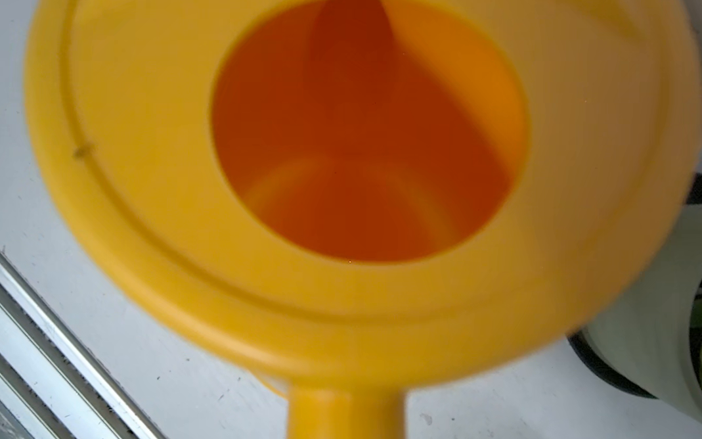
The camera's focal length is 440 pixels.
[request] Find the distance between pixel (176, 403) and the green pot seen at (649, 307). (Unit: millimetres) Use a full sentence.
[reply] Going straight from pixel (176, 403) to the green pot seen at (649, 307) covers 269mm.
[request] Depth to the green pot seen at (649, 307), please. (Unit: millimetres) Use a full sentence.
[reply] Along the camera's viewing axis, the green pot seen at (649, 307) is 211mm out.
[request] Please determine how far apart pixel (7, 394) and pixel (48, 202) are. (Unit: millimetres) Use a full sentence.
[reply] The real-world distance between pixel (7, 394) and pixel (48, 202) is approximately 120mm.
